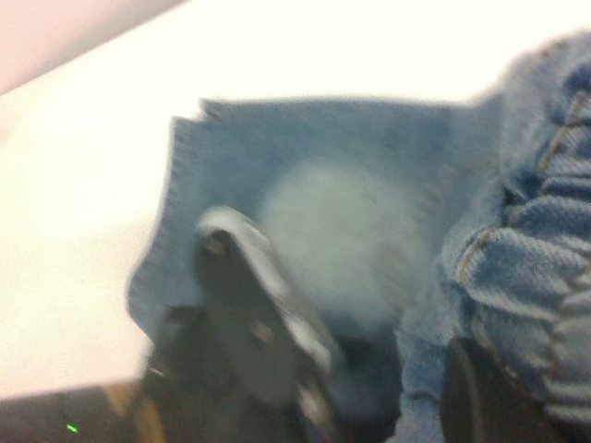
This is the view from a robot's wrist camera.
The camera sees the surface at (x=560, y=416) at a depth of 0.11 metres.
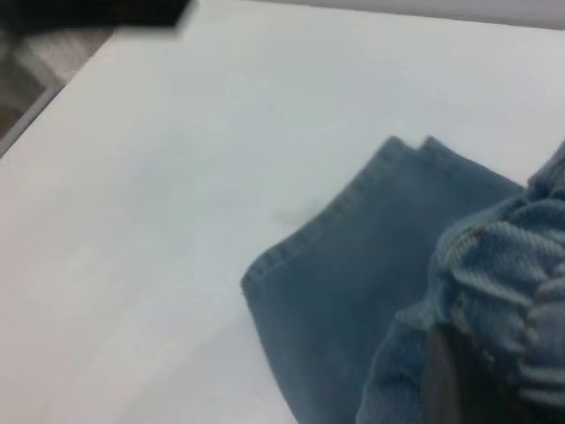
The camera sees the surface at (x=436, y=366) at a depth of 0.11 metres.
